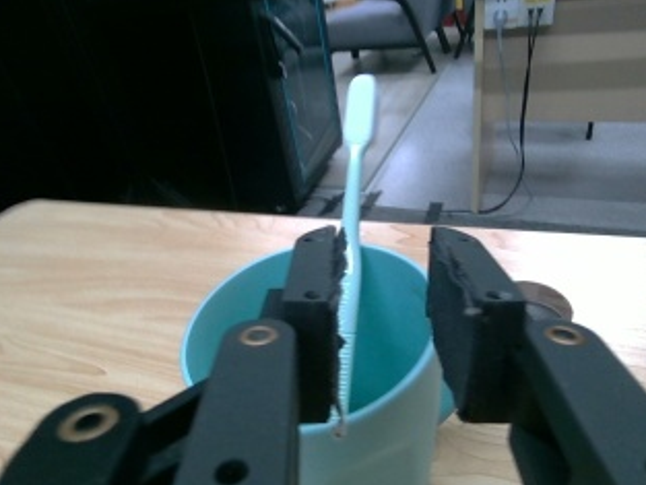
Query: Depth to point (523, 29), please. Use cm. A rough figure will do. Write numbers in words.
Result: one hundred thirteen centimetres
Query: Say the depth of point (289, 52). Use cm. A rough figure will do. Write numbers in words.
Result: one hundred fifty centimetres
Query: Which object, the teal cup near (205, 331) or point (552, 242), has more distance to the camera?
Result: point (552, 242)
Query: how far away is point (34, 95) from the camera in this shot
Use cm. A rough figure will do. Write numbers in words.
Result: one hundred fifteen centimetres
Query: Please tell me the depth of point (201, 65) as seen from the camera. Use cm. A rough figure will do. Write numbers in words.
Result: one hundred twenty-eight centimetres
